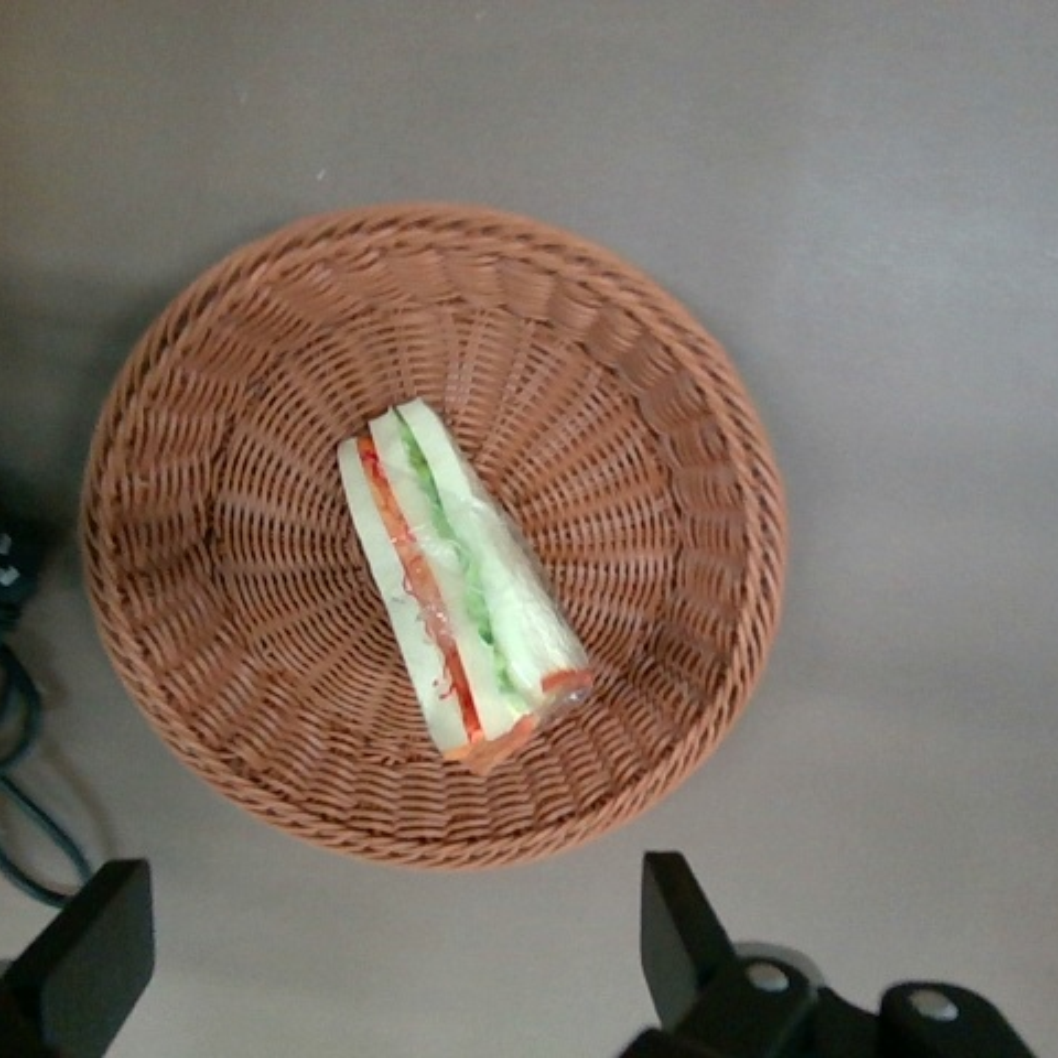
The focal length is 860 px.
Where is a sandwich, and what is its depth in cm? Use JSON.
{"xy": [492, 651], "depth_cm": 30.8}
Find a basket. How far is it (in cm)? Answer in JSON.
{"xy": [594, 406], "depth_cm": 37.6}
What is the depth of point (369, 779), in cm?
41.6
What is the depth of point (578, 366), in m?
0.37
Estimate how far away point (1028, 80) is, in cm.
34.5
